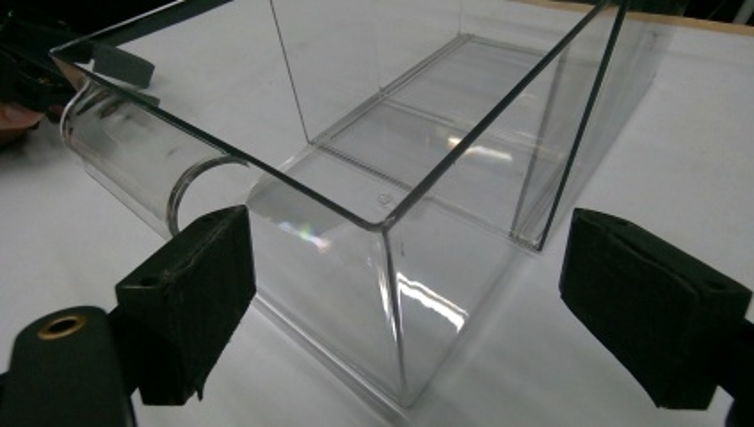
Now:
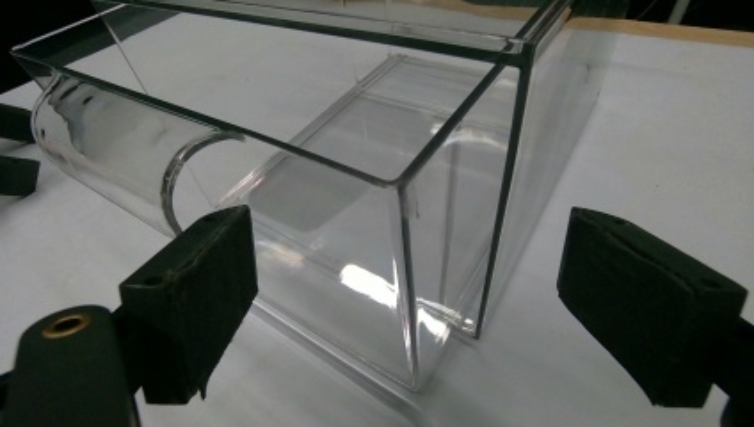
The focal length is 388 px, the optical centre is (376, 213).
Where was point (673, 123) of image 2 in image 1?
[723, 105]
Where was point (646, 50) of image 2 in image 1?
[703, 43]
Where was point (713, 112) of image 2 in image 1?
out of view
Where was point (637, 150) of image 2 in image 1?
[687, 124]
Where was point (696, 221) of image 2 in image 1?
[738, 182]
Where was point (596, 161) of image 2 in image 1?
[648, 130]
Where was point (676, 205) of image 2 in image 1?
[721, 169]
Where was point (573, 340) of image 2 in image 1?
hidden
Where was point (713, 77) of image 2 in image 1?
out of view
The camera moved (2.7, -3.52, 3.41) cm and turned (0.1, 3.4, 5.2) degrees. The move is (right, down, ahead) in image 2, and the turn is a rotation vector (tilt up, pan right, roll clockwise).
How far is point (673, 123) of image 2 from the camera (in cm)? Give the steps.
In image 1: (723, 105)
Lens distortion: small
Without the rotation = (723, 105) rotated by (-0.1, -3.4, -5.2) degrees = (673, 82)
Shift in y = 82 - 123 = -41 px
Pixels from centre = 82 - 213 = -131 px
Depth = (focal length * move down - pixels from centre * move ahead) / shift = (388 * (-3.52) - (-131) * 3.41) / (-41) = (-1365.76 - (-446.71)) / (-41) = -919.05 / (-41) = 22.4 cm
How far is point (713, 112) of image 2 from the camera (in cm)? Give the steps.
In image 1: out of view, so can't triangulate
Depth by eye: about 22.2 cm
